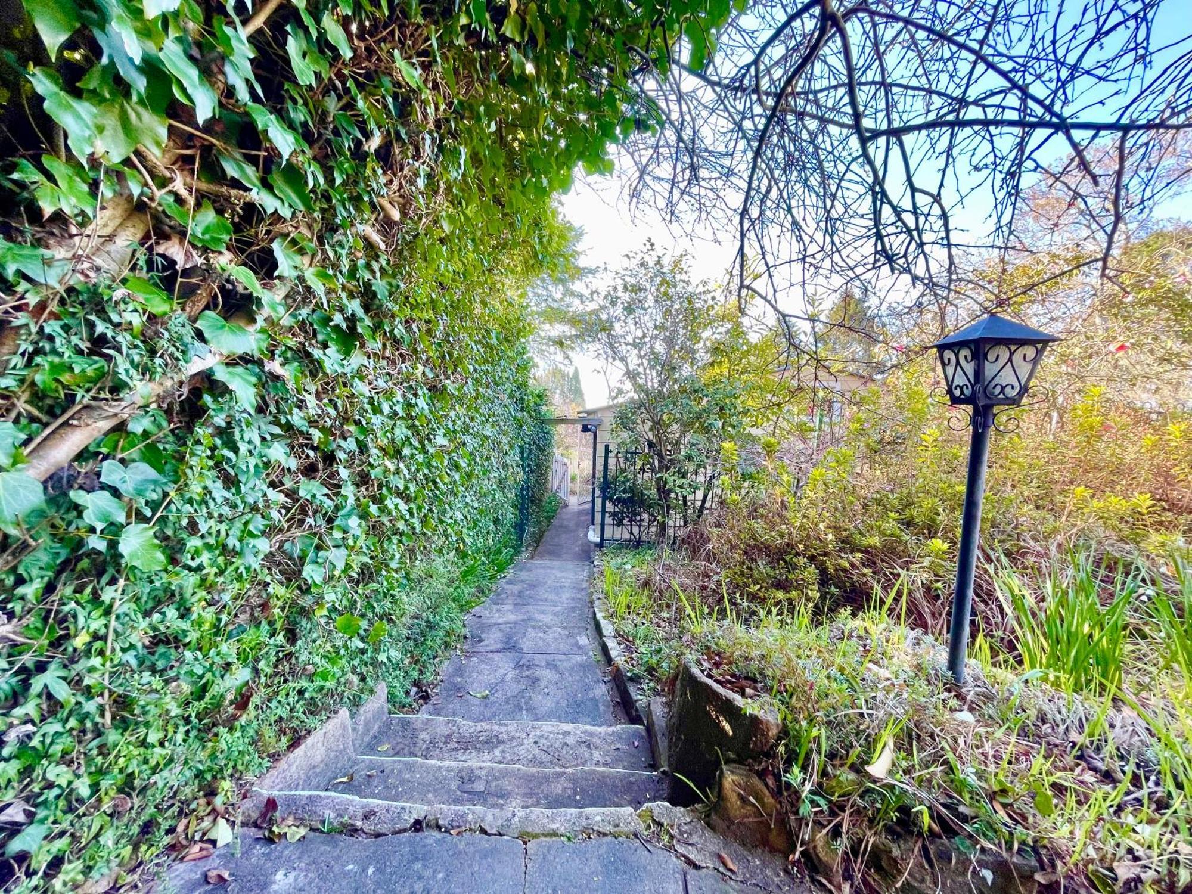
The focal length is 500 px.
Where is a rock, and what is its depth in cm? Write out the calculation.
Pixel: (711, 730)
Opposite edges: (671, 798), (735, 694)
Size in the image = √((735 - 671)² + (798 - 694)²) = 122 px
Real size ≈ 40.5 cm
Distance = focal length · real size / size in the image = 500 · 40.5 / 122 = 166.0 cm
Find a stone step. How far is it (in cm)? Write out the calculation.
Pixel: (454, 818)
Opposite edges: (243, 814), (665, 814)
Size in the image = 665 - 243 = 422 px
Real size ≈ 121.5 cm
Distance = focal length · real size / size in the image = 500 · 121.5 / 422 = 144.0 cm
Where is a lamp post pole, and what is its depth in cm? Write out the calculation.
Pixel: (984, 388)
Opposite edges: (952, 678), (995, 313)
Size in the image = √((995 - 952)² + (678 - 313)²) = 368 px
Real size ≈ 126.4 cm
Distance = focal length · real size / size in the image = 500 · 126.4 / 368 = 171.7 cm
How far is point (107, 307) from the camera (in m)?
1.07
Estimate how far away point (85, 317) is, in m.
1.06
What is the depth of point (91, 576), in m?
1.12
